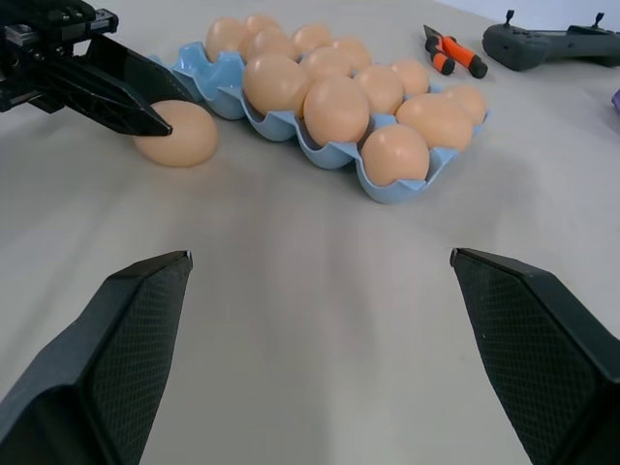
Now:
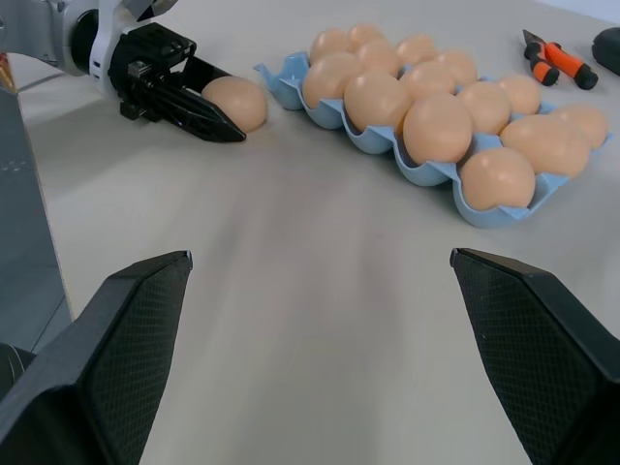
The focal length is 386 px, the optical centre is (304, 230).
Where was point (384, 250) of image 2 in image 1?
[291, 233]
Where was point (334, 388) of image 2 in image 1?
[241, 378]
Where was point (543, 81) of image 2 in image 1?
[442, 71]
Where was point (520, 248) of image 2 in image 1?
[423, 220]
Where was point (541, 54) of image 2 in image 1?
[439, 46]
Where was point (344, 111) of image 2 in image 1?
[244, 98]
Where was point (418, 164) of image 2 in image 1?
[321, 146]
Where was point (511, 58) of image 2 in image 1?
[413, 50]
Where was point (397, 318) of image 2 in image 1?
[306, 298]
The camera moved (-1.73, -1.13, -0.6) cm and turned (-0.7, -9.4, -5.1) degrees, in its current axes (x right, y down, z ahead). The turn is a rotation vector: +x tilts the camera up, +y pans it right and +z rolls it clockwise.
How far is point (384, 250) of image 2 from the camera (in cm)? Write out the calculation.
Match in image 1: (291, 233)
Lens distortion: small
Without the rotation = (291, 233) rotated by (0.7, 9.4, 5.1) degrees = (355, 230)
Shift in x = 355 - 384 = -29 px
Pixels from centre = 355 - 304 = 51 px
Depth = (focal length * move right - pixels from centre * move ahead) / shift = (386 * (-1.73) - 51 * (-0.6)) / (-29) = (-667.78 - (-30.6)) / (-29) = -637.18 / (-29) = 22.0 cm
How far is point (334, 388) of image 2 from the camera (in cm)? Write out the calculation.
Match in image 1: (241, 378)
Lens distortion: small
Without the rotation = (241, 378) rotated by (0.7, 9.4, 5.1) degrees = (293, 367)
Shift in x = 293 - 334 = -41 px
Pixels from centre = 293 - 304 = -11 px
Depth = (focal length * move right - pixels from centre * move ahead) / shift = (386 * (-1.73) - (-11) * (-0.6)) / (-41) = (-667.78 - 6.6) / (-41) = -674.38 / (-41) = 16.4 cm
